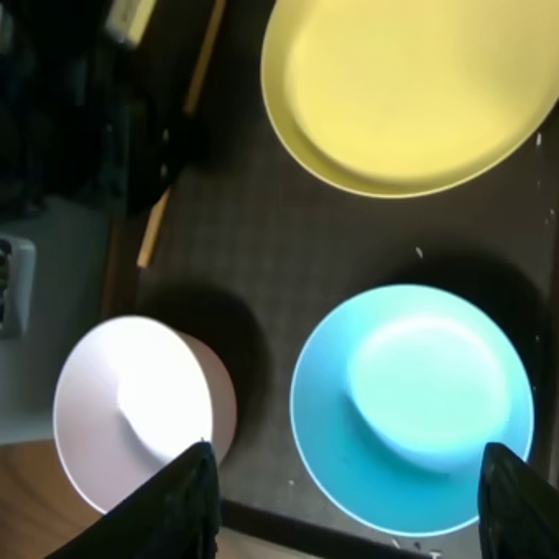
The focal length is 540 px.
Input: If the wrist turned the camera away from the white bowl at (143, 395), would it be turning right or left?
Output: Right.
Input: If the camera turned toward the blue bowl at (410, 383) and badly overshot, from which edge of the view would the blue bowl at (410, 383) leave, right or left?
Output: Left.
